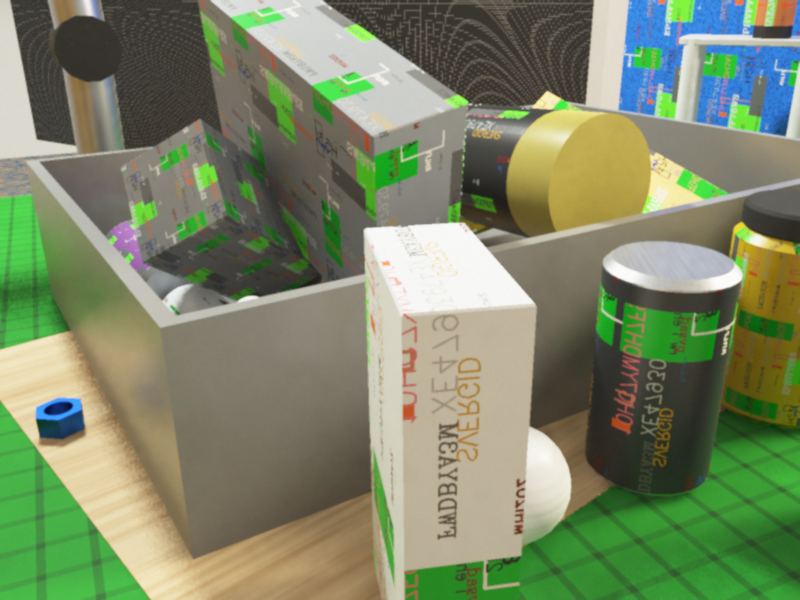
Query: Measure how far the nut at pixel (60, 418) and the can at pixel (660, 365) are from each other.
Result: 34.1 cm.
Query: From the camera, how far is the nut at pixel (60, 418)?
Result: 45.2 cm.
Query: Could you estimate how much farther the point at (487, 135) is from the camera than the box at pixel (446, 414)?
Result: 28.1 cm.
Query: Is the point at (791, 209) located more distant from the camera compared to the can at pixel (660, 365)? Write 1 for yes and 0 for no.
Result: 1
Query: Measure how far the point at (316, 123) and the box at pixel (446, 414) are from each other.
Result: 25.3 cm.
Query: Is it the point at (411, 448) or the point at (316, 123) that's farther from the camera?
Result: The point at (316, 123).
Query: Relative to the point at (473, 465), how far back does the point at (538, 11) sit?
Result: 261.3 cm.
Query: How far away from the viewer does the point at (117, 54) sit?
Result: 76.8 cm.
